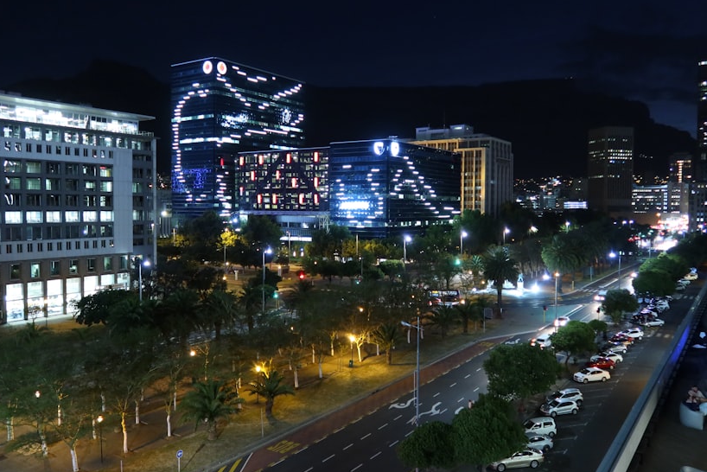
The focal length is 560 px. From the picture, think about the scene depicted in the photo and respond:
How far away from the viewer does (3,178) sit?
69454 millimetres

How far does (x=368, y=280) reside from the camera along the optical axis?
56715mm

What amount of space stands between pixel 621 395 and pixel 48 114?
7722cm

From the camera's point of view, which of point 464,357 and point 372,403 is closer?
point 372,403

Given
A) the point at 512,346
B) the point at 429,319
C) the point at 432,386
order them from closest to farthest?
1. the point at 512,346
2. the point at 432,386
3. the point at 429,319

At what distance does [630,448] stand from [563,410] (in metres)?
21.5

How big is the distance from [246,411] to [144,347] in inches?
329

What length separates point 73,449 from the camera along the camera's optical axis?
28647mm

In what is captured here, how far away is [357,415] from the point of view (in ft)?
121

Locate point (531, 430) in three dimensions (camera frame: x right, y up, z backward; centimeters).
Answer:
(1009, -1101, -3176)

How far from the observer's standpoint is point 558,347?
144 ft

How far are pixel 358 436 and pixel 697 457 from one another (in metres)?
19.9

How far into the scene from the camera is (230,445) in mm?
32348

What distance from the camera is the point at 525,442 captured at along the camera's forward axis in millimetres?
25585

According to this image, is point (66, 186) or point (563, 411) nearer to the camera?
point (563, 411)

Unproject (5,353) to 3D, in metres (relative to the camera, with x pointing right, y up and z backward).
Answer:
(-19.55, -6.58, -32.10)

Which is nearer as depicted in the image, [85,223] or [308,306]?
[308,306]

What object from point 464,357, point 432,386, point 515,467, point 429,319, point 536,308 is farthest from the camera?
point 536,308

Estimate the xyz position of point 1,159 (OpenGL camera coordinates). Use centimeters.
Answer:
(-4288, 934, -6931)

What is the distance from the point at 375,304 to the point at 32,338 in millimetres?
26689

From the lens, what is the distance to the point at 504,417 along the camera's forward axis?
25424mm

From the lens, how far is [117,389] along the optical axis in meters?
30.6

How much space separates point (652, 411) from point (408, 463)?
35.7ft
